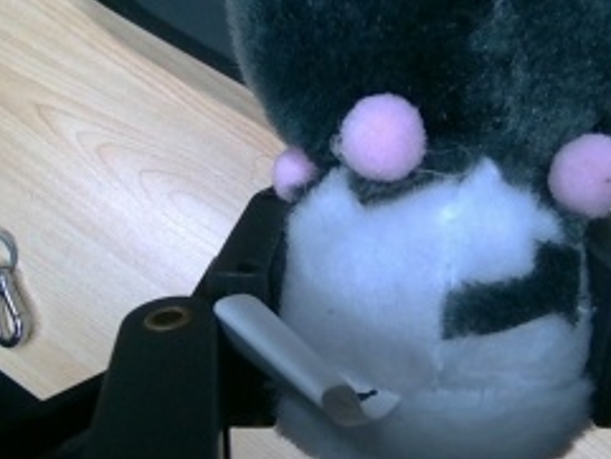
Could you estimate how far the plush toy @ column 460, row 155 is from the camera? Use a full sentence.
The estimated depth of the plush toy @ column 460, row 155 from the camera is 0.071 m.

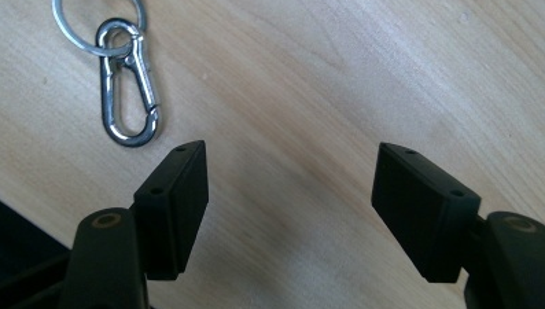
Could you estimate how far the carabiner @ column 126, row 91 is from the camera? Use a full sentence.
The estimated depth of the carabiner @ column 126, row 91 from the camera is 0.118 m.

